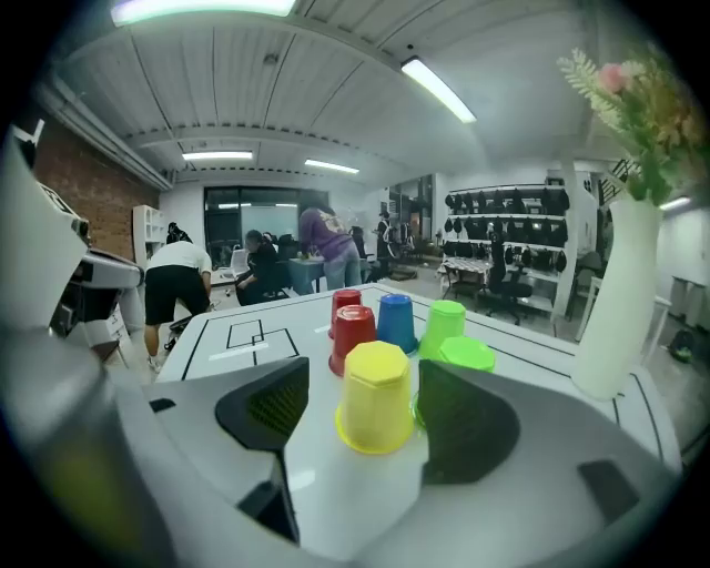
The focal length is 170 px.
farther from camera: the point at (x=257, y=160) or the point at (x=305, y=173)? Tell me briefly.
the point at (x=305, y=173)

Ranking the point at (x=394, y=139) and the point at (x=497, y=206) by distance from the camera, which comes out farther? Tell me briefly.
The point at (x=394, y=139), by depth.

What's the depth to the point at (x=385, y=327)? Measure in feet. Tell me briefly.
Around 0.8 ft.

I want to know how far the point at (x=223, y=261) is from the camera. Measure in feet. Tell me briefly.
It's about 12.4 ft away.

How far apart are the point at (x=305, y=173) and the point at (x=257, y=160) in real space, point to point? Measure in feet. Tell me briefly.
The distance is about 4.8 ft.

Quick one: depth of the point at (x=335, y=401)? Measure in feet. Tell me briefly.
0.5 ft from the camera.

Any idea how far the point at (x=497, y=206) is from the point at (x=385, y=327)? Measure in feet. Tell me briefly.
Looks like 10.0 ft.

